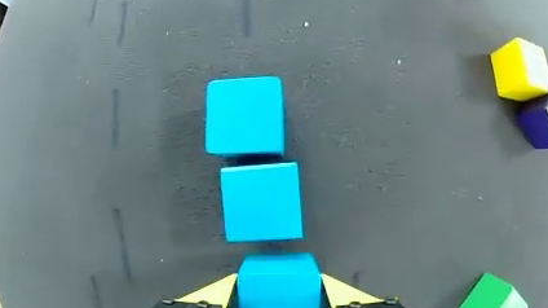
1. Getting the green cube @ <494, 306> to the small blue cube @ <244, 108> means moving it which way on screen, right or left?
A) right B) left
B
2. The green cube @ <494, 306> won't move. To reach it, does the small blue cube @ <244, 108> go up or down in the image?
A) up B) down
B
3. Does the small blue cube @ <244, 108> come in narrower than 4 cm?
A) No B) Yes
B
